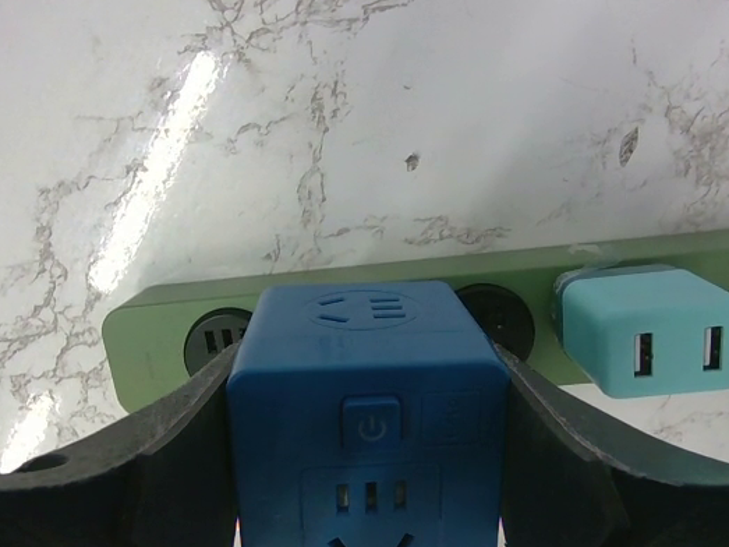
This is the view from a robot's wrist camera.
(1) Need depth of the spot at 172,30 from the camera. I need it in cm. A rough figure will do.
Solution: Its depth is about 20 cm.
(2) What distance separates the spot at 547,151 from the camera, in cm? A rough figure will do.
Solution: About 20 cm.
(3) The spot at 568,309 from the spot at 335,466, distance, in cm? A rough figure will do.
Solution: Roughly 9 cm.
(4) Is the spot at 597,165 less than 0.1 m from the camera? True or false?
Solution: false
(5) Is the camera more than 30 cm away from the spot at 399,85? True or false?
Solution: false
